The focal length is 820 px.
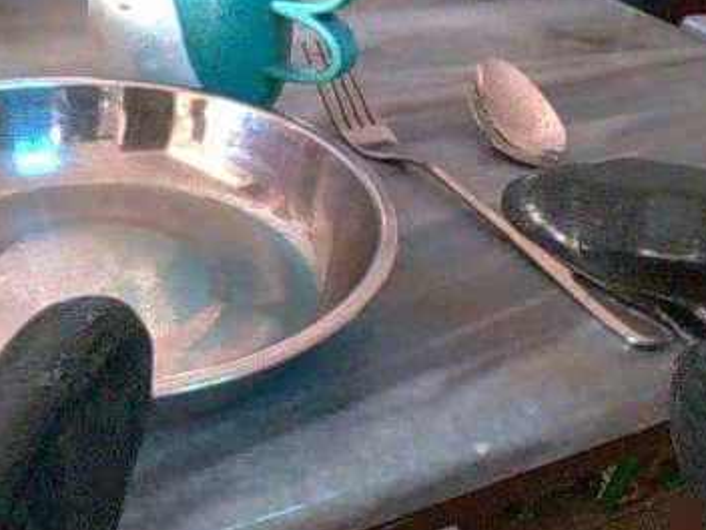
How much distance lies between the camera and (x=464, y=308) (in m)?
0.240

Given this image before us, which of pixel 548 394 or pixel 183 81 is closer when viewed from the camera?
pixel 548 394

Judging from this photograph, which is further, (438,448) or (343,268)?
(343,268)

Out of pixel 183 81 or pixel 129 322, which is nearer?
pixel 129 322

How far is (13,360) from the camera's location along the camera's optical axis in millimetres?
81

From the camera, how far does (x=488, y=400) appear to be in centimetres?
20.8

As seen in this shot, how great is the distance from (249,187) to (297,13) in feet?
0.215

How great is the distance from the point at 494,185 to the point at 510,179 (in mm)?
11

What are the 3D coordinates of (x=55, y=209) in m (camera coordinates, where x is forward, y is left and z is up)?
(0.241, 0.089, 0.016)

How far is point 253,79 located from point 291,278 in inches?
3.62

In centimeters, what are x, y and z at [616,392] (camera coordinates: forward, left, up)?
(21.9, -7.2, -3.5)

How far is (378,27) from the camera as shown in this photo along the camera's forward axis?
46.6 cm

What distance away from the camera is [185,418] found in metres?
0.186

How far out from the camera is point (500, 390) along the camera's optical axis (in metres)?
0.212

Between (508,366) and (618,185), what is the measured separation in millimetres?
71

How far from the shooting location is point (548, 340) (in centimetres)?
23.2

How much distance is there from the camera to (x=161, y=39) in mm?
274
